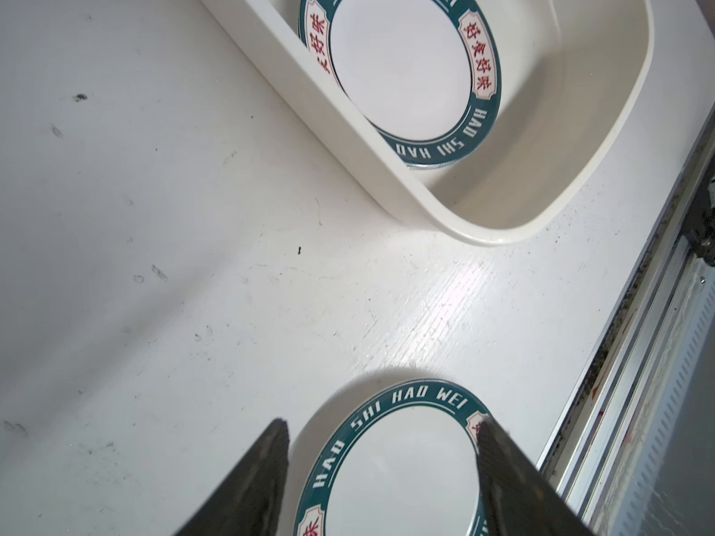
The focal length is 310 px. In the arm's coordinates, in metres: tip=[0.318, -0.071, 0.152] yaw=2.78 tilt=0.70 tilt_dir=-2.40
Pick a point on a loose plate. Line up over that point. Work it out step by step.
Loose plate: at (397, 482)
Spot straight below the gripper: (311, 359)
Offset right in the image ≈ 0.067 m
Offset up in the image ≈ -0.090 m
Image right, in the arm's axes = (cos(yaw), sin(yaw)) = (cos(2.78), sin(2.78)) = (-0.935, 0.354)
Image up, in the arm's axes = (-sin(yaw), cos(yaw)) = (-0.354, -0.935)
Move = offset right × image right + offset up × image up = 0.067 × (-0.935, 0.354) + (-0.090) × (-0.354, -0.935) = (-0.031, 0.108) m
New position = tip + move = (0.318, -0.071) + (-0.031, 0.108) = (0.287, 0.037) m
Distance to move = √((-0.031)² + 0.108²) = 0.112 m
Lined up before the move (within 0.02 m)? 0.112 ≥ 0.02, so no
